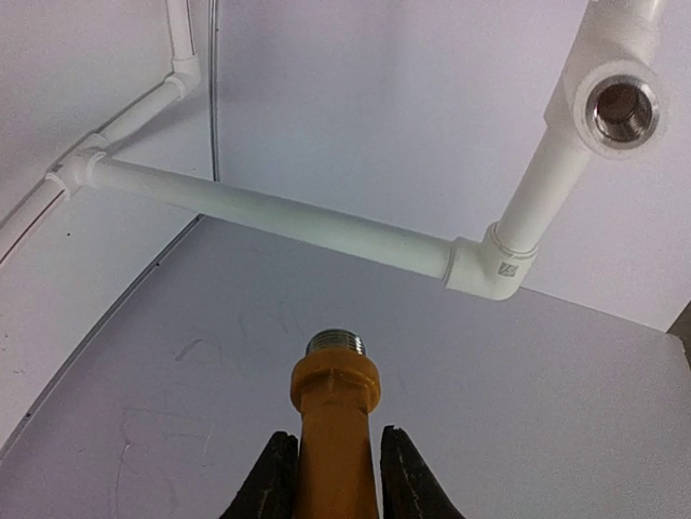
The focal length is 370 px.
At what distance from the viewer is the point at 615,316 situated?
568 mm

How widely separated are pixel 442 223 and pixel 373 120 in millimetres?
193

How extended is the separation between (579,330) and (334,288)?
1.406 ft

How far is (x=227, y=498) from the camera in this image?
0.309 meters

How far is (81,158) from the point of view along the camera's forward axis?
279 millimetres

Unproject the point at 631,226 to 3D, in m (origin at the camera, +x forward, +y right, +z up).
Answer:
(0.464, 0.466, 0.054)

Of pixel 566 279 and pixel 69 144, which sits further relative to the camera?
pixel 566 279

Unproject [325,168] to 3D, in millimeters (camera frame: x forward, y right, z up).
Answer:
(572, -19, 145)

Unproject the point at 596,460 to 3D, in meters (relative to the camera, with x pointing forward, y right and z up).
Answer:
(0.362, 0.343, -0.264)

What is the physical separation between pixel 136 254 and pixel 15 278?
195mm

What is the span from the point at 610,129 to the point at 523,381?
1.431 ft

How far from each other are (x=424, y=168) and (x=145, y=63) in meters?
0.401

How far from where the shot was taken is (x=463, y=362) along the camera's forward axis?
47.7 centimetres

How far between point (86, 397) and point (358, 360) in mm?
408

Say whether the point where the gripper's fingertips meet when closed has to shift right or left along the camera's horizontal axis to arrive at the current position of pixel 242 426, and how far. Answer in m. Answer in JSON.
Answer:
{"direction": "left", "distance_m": 0.107}

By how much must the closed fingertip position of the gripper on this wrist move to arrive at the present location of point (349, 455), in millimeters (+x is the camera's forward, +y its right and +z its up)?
(-15, 0, 6)

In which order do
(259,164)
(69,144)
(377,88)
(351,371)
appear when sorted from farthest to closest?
(259,164) → (377,88) → (69,144) → (351,371)

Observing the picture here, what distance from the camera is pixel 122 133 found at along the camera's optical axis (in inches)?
13.19

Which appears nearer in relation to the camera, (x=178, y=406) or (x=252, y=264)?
(x=178, y=406)

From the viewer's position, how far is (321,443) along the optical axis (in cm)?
8.2

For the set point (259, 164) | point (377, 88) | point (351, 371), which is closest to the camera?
point (351, 371)

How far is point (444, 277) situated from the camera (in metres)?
0.229

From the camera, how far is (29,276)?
0.275 metres

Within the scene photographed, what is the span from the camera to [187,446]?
1.121 ft

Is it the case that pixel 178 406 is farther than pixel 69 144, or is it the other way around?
pixel 178 406

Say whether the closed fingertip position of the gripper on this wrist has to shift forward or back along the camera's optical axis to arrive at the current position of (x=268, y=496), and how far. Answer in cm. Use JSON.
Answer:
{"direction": "back", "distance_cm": 3.2}

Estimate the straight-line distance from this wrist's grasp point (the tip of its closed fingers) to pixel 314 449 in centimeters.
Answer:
1.7
